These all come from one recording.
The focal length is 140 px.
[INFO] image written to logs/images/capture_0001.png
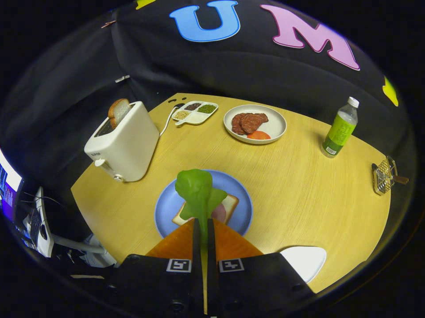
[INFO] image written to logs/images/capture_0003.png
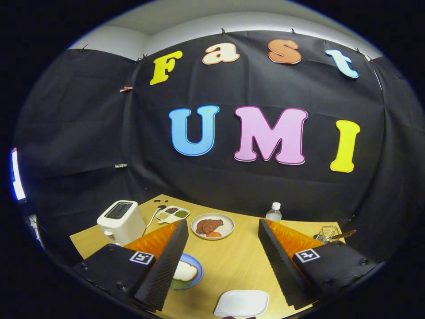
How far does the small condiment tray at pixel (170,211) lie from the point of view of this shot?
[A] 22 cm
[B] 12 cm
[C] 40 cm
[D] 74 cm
D

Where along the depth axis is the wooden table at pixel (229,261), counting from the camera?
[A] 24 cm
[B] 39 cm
B

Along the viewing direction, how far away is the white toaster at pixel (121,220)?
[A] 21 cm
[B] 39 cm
B

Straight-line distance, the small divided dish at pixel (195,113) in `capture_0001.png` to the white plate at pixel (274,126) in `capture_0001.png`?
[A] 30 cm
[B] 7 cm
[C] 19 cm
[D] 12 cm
A

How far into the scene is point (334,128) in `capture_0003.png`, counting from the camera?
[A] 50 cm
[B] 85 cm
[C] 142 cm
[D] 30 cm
A

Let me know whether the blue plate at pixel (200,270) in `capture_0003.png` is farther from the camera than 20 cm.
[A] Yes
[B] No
A

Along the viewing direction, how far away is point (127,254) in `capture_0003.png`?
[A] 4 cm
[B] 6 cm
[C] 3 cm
B

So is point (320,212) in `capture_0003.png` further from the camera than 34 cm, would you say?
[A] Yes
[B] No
A

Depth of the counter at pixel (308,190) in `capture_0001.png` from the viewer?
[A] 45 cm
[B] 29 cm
B

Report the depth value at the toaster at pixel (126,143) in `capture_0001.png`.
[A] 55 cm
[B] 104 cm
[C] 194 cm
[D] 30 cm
D

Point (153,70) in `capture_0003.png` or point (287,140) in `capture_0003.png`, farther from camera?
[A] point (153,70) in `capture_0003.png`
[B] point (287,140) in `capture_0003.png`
A

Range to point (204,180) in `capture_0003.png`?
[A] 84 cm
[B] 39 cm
A

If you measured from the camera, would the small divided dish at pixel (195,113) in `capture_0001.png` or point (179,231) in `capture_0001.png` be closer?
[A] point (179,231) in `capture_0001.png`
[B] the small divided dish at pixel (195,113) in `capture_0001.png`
A

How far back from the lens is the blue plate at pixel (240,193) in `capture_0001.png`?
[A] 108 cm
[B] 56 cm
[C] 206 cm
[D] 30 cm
D

